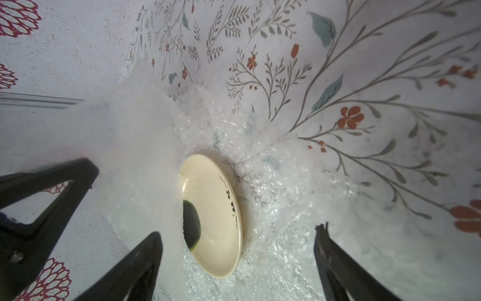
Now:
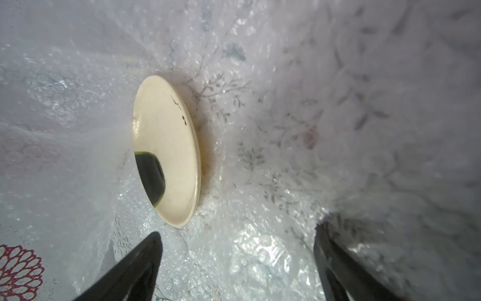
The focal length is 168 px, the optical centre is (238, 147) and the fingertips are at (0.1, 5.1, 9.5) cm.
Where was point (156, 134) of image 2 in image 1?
[197, 191]
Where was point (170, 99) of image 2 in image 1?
[216, 175]
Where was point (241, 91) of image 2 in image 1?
[277, 191]
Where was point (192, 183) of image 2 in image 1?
[229, 246]
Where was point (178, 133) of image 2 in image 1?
[220, 201]
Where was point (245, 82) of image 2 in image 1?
[281, 186]
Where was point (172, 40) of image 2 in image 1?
[218, 132]
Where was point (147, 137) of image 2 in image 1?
[185, 190]
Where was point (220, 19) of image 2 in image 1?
[263, 134]
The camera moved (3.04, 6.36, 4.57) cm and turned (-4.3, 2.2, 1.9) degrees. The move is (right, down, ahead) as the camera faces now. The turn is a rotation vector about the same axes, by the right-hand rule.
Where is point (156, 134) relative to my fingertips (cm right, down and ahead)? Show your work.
In image 1: (197, 191)
Lens distortion: small, but non-square pixels can throw off triangulation
Depth by eye ≈ 20.9 cm
Right of the camera = (x − centre x) × depth / focal length = (156 − 238) × 20.9 / 168 = -10.2 cm
Down from the camera = (y − centre y) × depth / focal length = (134 − 147) × 20.9 / 168 = -1.6 cm
From the fingertips = (right, down, depth) − fingertips = (-10.2, -1.6, 20.9) − (0.1, 5.1, 9.5) = (-10.3, -6.7, 11.4) cm
Between the fingers? no
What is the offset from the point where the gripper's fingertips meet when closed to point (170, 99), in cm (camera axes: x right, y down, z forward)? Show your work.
In image 1: (216, 175)
Lens distortion: small, but non-square pixels can throw off triangulation
Depth by eye ≈ 17.1 cm
Right of the camera ≈ -7.0 cm
Down from the camera ≈ -4.6 cm
From the fingertips = (right, down, depth) − fingertips = (-7.0, -4.6, 17.1) − (0.1, 5.1, 9.5) = (-7.1, -9.7, 7.6) cm
Between the fingers? no
